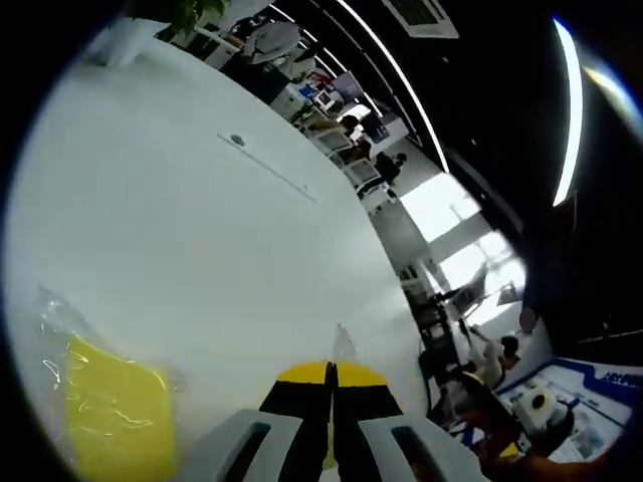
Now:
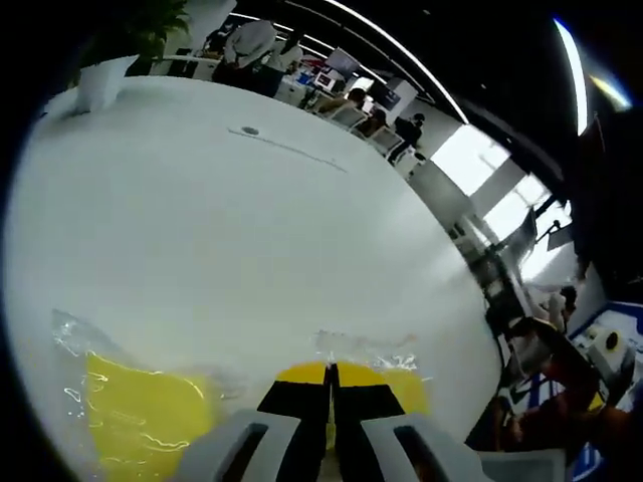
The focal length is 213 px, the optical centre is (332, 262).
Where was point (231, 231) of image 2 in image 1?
[200, 243]
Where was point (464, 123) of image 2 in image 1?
[444, 171]
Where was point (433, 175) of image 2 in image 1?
[398, 214]
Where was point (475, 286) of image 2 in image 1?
[415, 329]
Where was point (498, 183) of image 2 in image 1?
[462, 234]
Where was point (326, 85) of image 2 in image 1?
[324, 104]
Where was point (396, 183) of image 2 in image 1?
[359, 217]
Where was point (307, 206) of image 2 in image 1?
[271, 231]
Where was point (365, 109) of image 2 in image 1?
[352, 137]
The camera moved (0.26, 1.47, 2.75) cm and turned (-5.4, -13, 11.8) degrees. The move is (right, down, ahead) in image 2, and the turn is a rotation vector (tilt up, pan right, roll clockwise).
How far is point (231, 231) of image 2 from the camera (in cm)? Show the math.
Same point in image 1: (200, 243)
Lens distortion: too large to triangulate
Depth ≈ 18.4 cm
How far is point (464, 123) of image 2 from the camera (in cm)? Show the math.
Same point in image 1: (444, 171)
Lens distortion: too large to triangulate
Depth ≈ 378.6 cm
